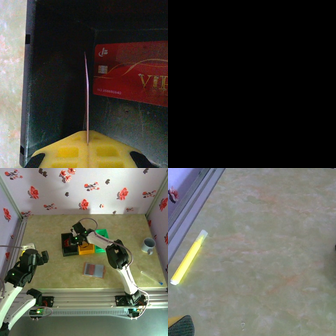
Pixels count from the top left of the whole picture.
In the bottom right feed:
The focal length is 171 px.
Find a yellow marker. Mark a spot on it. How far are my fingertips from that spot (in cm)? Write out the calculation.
Where the fingertips would meet: at (275, 314), depth ≈ 9.5 cm
Yellow marker: at (189, 257), depth ≈ 35.0 cm
Forward = object depth − fingertip depth = 35.0 − 9.5 = 25.5 cm
Right of the fingertips ≈ -17.5 cm
Down from the fingertips ≈ -3.8 cm
Total distance = √(forward² + right² + down²) = √(25.5² + (-17.5)² + (-3.8)²) = 31.2 cm
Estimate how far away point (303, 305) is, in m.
0.327
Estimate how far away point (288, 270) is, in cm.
36.2
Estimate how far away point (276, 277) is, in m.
0.352
